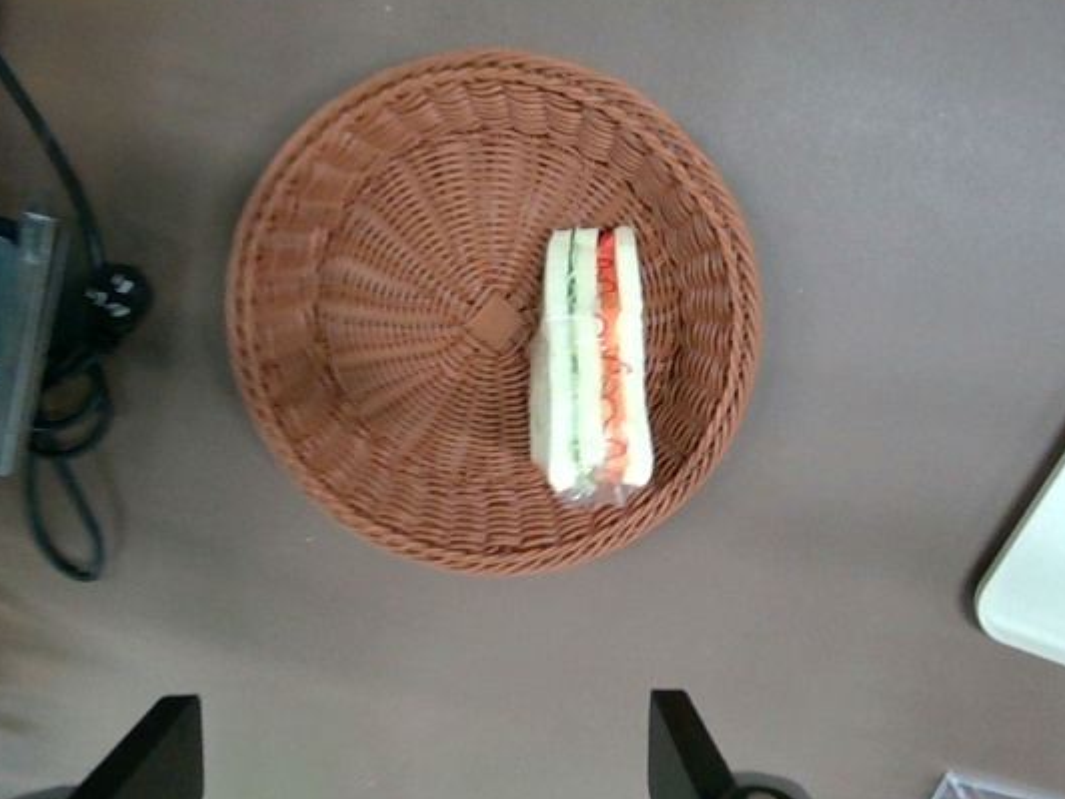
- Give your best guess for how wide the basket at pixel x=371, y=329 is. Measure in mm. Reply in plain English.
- The real width of the basket at pixel x=371, y=329 is roughly 290 mm.
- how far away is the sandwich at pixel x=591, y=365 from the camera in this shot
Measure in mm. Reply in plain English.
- Along the camera's viewing axis, the sandwich at pixel x=591, y=365 is 391 mm out.
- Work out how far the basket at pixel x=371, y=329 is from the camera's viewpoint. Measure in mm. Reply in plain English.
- The camera is separated from the basket at pixel x=371, y=329 by 469 mm.
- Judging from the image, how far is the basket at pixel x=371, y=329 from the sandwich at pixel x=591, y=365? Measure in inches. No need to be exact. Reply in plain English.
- The real-world distance between the basket at pixel x=371, y=329 and the sandwich at pixel x=591, y=365 is approximately 6 in.
